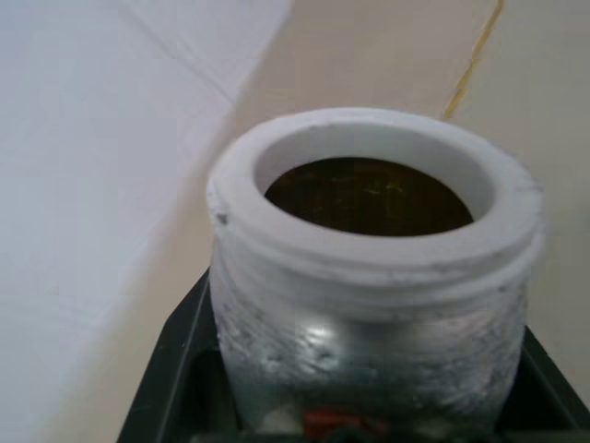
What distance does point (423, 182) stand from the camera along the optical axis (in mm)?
68

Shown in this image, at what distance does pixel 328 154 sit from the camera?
6.7 cm

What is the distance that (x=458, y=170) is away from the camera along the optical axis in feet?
0.206

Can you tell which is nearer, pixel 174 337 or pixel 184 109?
pixel 174 337

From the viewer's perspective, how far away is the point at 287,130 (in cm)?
6.4

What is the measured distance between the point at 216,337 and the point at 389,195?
4.2cm

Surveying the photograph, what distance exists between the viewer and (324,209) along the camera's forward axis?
0.074 metres

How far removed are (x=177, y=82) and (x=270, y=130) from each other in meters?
0.457

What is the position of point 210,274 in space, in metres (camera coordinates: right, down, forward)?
(-0.014, 0.009, 0.062)

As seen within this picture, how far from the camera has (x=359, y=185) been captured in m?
0.071

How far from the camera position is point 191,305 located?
0.068m

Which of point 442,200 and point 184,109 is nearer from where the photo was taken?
point 442,200

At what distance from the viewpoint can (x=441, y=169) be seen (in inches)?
2.55

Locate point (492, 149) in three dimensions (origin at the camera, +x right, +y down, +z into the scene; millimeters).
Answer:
(34, -13, 62)

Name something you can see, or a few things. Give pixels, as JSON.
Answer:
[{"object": "jar", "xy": [368, 276]}]

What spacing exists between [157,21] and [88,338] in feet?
1.301

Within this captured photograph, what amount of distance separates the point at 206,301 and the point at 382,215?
0.038m
